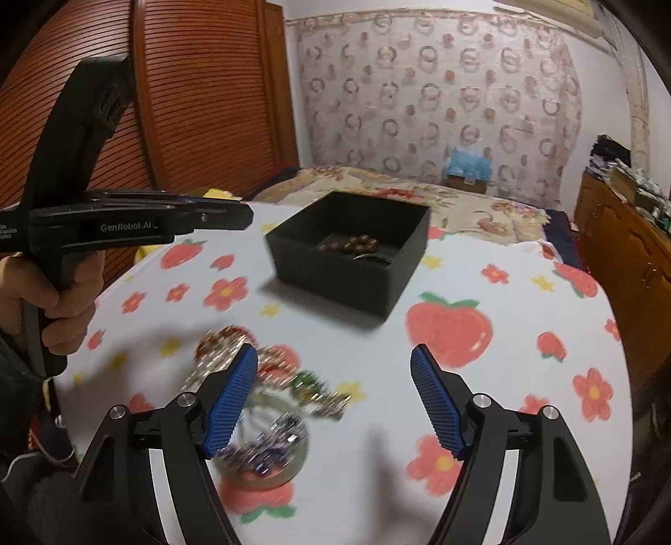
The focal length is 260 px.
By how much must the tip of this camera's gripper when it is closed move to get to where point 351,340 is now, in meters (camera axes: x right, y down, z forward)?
(0.013, 0.010, 0.077)

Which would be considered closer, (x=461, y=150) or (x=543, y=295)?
(x=543, y=295)

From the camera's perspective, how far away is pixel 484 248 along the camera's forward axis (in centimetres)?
28.7

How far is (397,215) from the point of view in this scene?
11.15 inches

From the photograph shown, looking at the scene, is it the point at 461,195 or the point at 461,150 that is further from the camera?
the point at 461,150

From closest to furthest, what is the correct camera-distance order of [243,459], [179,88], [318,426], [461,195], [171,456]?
[171,456] → [243,459] → [318,426] → [179,88] → [461,195]

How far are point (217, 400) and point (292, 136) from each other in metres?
2.416

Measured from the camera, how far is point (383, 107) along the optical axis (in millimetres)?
1674

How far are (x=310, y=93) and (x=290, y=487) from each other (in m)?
2.467

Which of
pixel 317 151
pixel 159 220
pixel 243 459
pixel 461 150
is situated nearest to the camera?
pixel 159 220

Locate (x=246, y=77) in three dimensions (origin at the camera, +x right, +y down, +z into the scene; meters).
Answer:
(-0.422, -0.988, 0.895)

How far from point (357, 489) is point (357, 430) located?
0.041 metres

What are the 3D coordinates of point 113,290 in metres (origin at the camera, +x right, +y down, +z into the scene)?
(-0.356, 0.012, 0.302)

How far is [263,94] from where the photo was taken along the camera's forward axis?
1.032 metres

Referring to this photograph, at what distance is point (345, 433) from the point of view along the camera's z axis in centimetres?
14.7

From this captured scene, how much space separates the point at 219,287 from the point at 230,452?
0.634ft

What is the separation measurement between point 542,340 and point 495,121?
196.9cm

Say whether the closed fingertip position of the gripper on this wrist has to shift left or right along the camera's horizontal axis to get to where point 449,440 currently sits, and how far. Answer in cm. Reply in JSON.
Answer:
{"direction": "right", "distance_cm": 3.6}

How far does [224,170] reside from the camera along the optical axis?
3.290 ft

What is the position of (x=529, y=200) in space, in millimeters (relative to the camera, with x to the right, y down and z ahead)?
(1506, -637, 1494)

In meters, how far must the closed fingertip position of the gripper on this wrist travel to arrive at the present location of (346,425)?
0.062

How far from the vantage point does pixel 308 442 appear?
0.140m

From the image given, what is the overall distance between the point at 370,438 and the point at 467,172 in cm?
196.4

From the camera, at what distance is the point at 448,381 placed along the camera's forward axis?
3.35 inches

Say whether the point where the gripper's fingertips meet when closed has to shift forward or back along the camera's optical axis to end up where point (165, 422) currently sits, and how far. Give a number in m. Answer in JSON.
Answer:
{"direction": "back", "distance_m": 0.071}

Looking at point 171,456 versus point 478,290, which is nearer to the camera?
point 171,456

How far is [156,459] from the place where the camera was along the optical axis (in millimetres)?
125
